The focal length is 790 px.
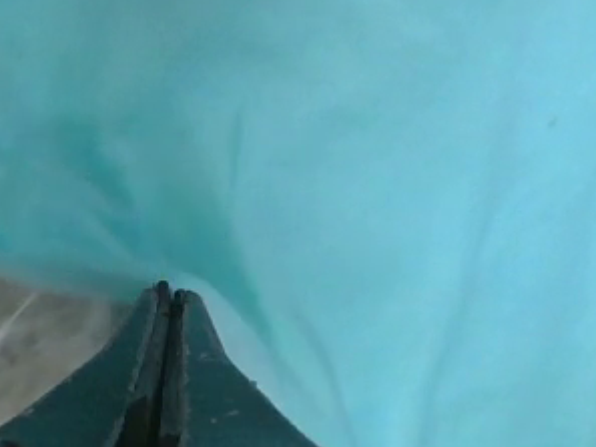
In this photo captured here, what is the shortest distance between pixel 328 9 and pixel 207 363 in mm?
182

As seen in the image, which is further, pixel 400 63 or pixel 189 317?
pixel 400 63

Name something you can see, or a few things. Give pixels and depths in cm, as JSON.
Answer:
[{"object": "cloth", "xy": [410, 51], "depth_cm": 28.2}]

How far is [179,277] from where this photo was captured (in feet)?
0.910

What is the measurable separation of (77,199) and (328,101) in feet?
0.307

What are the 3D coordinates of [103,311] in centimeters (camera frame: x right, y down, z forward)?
(-6.9, 3.1, 27.0)

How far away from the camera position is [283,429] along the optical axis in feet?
0.276

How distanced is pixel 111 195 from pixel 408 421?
188 mm

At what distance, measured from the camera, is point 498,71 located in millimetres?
302

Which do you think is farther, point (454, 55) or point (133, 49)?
point (454, 55)

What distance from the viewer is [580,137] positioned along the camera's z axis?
33.5 cm

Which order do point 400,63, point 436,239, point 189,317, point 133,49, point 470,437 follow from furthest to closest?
1. point 470,437
2. point 436,239
3. point 400,63
4. point 133,49
5. point 189,317

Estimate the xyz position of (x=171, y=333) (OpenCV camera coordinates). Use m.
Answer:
(-0.019, 0.017, 0.118)

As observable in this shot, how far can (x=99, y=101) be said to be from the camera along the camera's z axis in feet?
0.781

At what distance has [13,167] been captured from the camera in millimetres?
231

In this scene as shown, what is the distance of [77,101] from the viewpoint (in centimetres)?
23.4

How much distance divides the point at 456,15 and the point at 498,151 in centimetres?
6.2

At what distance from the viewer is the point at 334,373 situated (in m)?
0.336
